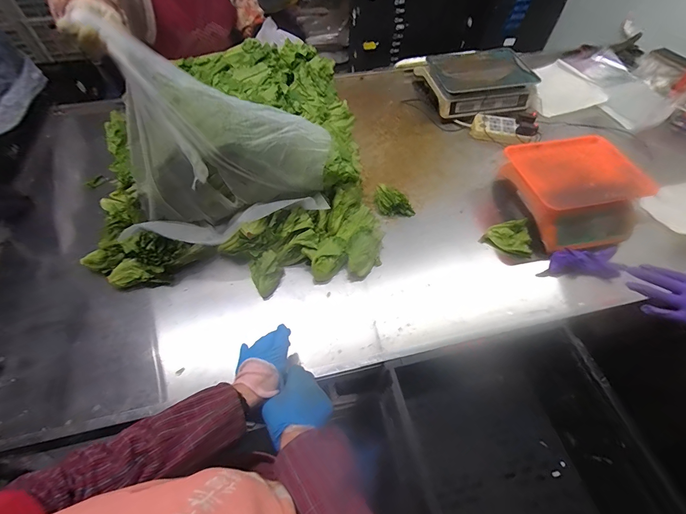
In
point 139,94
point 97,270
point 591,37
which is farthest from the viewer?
point 591,37

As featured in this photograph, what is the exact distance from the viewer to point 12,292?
0.79 m

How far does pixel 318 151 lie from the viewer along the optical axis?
0.67 metres

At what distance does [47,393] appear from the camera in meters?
0.63

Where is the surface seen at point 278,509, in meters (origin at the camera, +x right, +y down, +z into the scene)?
(-0.061, 0.241, 0.311)

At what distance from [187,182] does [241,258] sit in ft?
0.67

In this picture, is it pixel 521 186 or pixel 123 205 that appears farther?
pixel 521 186

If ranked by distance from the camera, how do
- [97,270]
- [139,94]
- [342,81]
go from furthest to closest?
1. [342,81]
2. [97,270]
3. [139,94]

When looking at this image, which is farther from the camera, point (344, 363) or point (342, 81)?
point (342, 81)

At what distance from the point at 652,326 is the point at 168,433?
1.31 metres

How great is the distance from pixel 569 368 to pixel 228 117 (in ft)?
2.91

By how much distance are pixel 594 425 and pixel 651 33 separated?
5.396 ft

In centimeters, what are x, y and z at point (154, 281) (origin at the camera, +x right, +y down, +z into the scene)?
(-43.4, 5.5, 74.8)

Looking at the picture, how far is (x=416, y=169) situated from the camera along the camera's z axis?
989 millimetres

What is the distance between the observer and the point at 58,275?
80.7 centimetres

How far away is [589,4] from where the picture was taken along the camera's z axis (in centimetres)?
153.7

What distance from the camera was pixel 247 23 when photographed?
1200 mm

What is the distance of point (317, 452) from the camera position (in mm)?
393

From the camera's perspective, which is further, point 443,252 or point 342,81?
point 342,81

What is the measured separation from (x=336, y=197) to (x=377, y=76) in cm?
82.2

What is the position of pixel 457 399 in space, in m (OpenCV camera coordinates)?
(0.272, 0.337, 0.771)

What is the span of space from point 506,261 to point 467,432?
41.6 centimetres

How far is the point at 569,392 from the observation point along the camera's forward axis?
2.328 ft
